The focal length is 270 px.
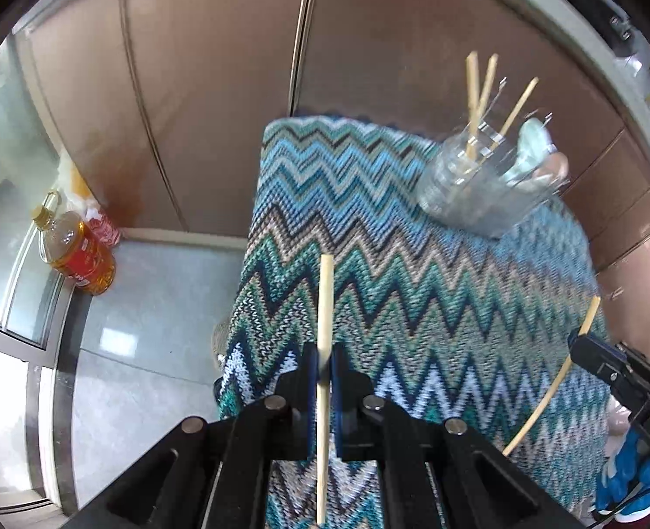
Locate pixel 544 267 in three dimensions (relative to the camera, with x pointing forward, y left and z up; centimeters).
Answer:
(29.6, -32.3, 0.1)

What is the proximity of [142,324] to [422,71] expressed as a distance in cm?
83.1

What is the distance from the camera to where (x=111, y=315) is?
593 mm

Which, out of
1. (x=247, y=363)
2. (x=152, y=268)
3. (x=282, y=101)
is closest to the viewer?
(x=247, y=363)

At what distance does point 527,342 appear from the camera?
0.238m

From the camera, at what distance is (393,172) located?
31.1 cm

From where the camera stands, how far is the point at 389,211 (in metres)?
0.281

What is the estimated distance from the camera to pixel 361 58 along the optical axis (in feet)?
0.877

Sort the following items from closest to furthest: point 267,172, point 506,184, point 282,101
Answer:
point 506,184, point 267,172, point 282,101

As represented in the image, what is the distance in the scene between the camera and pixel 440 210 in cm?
27.3

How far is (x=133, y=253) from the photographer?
0.686m

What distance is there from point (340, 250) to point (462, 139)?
0.162 meters

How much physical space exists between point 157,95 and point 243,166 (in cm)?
21.3

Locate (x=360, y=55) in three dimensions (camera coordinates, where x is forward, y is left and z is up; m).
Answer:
(0.263, -0.045, 0.268)

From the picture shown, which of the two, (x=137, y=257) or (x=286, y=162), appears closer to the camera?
(x=286, y=162)

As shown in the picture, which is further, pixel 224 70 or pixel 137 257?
pixel 137 257

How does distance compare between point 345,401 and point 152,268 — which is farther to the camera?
point 152,268

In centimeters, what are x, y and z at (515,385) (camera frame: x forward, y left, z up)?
(21.2, -20.6, -12.7)

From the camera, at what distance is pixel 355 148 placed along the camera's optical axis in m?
0.321

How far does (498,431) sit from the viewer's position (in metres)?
0.187

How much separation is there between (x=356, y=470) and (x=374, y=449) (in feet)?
0.495

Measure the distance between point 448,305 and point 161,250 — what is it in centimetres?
78.0

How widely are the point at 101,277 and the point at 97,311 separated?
0.114 meters
